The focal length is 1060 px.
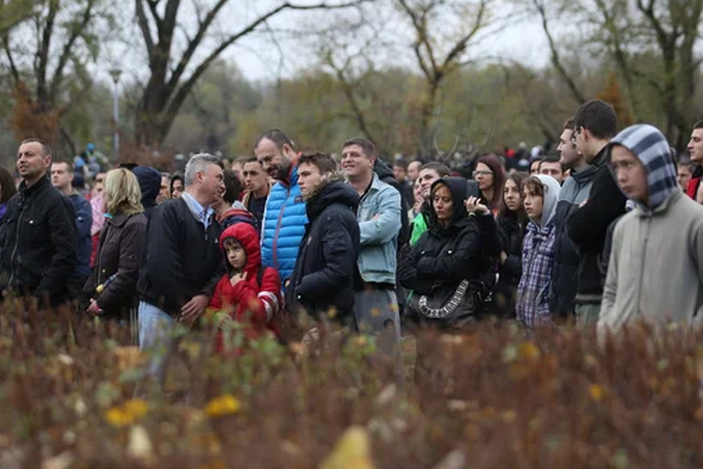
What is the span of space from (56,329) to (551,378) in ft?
7.71

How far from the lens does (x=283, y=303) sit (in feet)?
22.3

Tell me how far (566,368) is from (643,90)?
104 feet

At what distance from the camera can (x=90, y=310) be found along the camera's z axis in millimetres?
7605

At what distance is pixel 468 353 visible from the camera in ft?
11.4

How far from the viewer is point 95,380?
11.5 feet

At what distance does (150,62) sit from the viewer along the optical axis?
1120 inches

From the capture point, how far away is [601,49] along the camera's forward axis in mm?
33722

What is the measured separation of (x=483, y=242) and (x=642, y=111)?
1070 inches

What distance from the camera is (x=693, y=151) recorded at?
755cm

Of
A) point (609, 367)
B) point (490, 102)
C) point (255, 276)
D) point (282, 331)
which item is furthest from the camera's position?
point (490, 102)

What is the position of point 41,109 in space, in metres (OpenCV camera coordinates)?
(-7.51, -3.02, 25.81)

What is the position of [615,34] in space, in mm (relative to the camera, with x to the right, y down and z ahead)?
(8250, -6259, 32870)

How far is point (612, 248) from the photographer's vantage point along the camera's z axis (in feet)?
16.3

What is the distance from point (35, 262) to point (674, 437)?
19.6 ft

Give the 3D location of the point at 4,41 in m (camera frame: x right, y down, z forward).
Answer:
(-7.56, -4.22, 23.26)

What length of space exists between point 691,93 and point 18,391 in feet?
107

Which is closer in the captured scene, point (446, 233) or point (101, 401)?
point (101, 401)

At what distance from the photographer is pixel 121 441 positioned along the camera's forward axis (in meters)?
2.75

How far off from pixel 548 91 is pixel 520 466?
43712 millimetres

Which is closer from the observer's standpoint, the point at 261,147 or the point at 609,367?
the point at 609,367

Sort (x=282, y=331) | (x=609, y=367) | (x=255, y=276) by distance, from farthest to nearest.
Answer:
(x=255, y=276), (x=282, y=331), (x=609, y=367)

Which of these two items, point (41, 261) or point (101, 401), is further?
point (41, 261)
